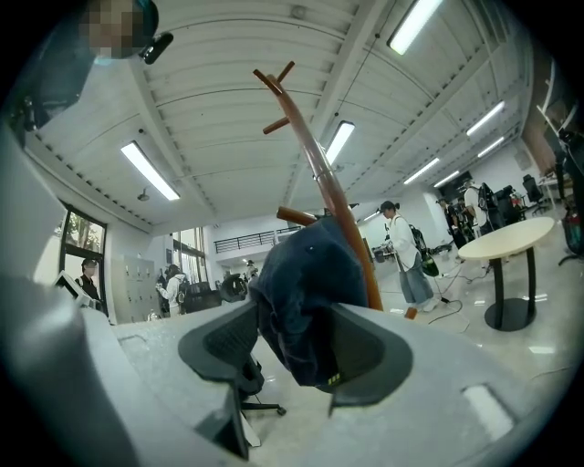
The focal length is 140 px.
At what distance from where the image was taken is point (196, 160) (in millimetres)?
1675

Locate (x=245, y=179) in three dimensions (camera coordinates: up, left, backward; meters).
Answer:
(1.023, 0.930, -2.466)

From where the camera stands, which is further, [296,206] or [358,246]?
[296,206]

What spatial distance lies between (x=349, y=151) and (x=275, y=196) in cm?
197.8

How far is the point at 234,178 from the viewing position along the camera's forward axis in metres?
2.343

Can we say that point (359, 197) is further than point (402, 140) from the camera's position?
Yes

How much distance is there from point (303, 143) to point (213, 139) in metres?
1.968

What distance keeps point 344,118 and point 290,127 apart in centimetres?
81.5

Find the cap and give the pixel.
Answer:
(306,302)

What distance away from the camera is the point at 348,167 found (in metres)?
2.346

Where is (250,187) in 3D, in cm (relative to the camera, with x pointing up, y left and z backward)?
(94.9, 92.4, -275.0)

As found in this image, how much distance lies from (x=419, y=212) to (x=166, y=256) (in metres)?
8.301

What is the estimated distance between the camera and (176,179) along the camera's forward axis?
1.761m

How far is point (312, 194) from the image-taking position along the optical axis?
3774 millimetres

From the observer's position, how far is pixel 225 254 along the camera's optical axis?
5.544 meters

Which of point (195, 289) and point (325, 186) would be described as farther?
point (195, 289)

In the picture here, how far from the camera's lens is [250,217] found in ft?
11.806

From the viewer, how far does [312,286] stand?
0.097 meters
